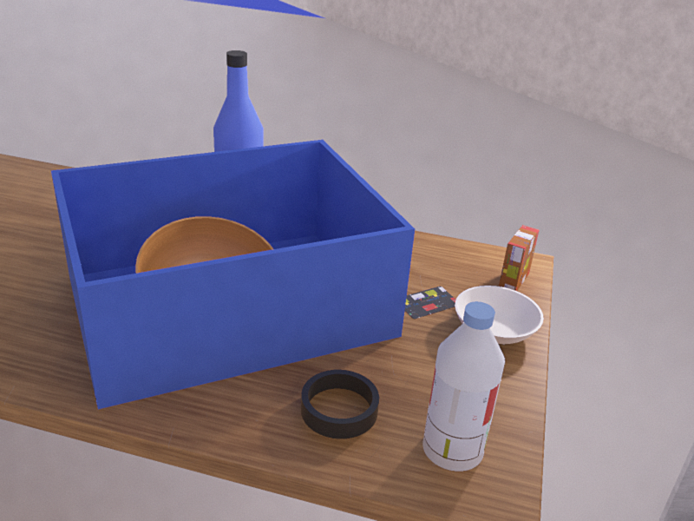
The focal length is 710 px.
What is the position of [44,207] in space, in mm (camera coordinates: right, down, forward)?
(-522, -92, 1222)

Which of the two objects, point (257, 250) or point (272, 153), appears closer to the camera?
point (257, 250)

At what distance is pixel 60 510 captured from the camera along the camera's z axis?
4.993ft

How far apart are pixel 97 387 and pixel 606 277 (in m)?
2.043

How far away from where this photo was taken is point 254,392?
2.828 feet

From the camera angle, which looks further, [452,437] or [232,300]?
[232,300]

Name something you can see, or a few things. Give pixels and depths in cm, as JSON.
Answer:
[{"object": "bottle", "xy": [464, 392], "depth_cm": 71.6}, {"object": "box", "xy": [519, 258], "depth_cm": 104.7}, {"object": "bowl", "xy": [508, 312], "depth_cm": 102.1}]

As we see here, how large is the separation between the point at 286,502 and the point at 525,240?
0.867 metres

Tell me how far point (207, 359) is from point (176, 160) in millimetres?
321

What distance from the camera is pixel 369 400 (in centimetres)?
85.3

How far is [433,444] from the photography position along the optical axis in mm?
773

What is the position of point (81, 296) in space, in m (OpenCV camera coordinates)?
(-0.277, 0.038, 0.739)

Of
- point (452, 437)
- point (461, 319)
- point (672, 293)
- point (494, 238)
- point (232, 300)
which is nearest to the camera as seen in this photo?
point (452, 437)

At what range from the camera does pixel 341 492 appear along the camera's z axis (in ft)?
2.433

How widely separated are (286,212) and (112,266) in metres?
0.281

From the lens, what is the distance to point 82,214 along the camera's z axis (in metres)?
1.001

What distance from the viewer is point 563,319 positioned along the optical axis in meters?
2.233

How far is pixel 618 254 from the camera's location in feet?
8.545
